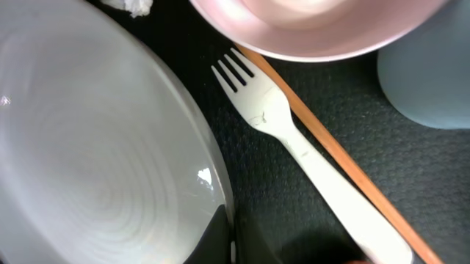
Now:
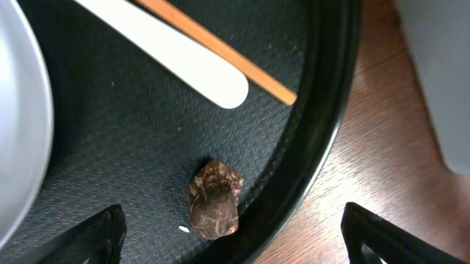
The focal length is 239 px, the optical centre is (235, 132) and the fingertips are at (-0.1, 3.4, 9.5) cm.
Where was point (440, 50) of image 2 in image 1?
out of view
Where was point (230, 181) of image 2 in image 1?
out of view
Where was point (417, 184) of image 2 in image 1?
out of view
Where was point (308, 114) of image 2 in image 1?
out of view
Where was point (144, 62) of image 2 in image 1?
[318, 205]
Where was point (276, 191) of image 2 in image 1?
out of view
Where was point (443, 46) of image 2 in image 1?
out of view
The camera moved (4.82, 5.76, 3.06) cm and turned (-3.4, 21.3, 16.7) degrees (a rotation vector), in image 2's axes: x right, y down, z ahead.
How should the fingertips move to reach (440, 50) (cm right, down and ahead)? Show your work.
Match in image 1: out of view, so can't triangulate
Estimated depth ≈ 15.7 cm
Right of the camera ≈ 13.6 cm
Down from the camera ≈ -5.5 cm
From the fingertips = (right, down, depth) - fingertips = (13.6, -5.5, 15.7) - (-0.1, 3.4, 9.5) = (13.7, -8.9, 6.2) cm
Between the fingers? no
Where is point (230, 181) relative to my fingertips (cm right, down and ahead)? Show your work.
Match in image 1: out of view, so can't triangulate
Estimated depth ≈ 14.4 cm
Right of the camera = (x - centre x) * depth / focal length = (230 - 235) * 14.4 / 239 = -0.3 cm
Down from the camera = (y - centre y) * depth / focal length = (181 - 132) * 14.4 / 239 = 3.0 cm
From the fingertips = (right, down, depth) - fingertips = (-0.3, 3.0, 14.4) - (-0.1, 3.4, 9.5) = (-0.2, -0.4, 4.9) cm
Between the fingers? no
